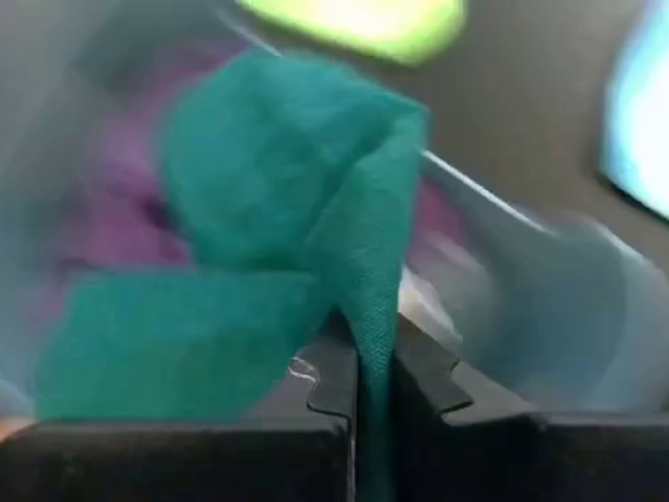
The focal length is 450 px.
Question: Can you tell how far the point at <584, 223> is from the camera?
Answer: 12.0 inches

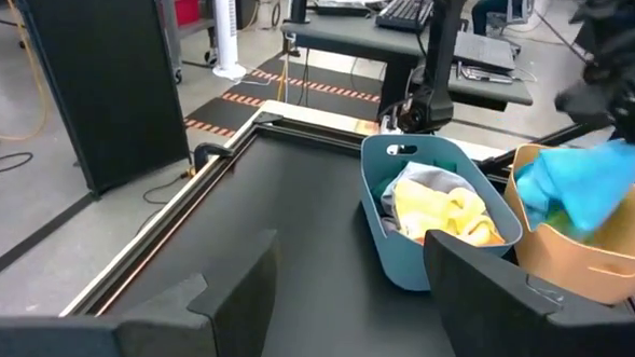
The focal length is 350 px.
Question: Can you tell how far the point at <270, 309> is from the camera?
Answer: 3.8 inches

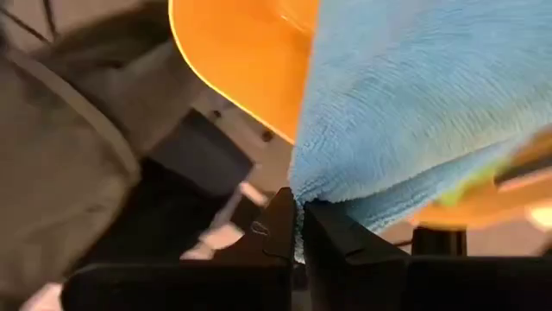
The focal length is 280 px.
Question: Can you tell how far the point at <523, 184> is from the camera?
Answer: 7.9 inches

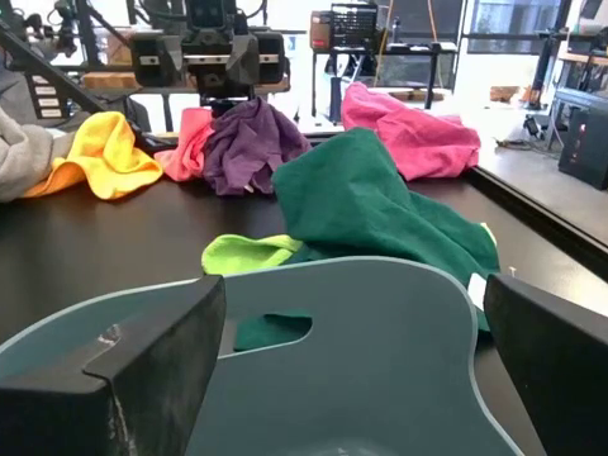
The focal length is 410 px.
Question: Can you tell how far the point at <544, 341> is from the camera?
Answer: 3.2 inches

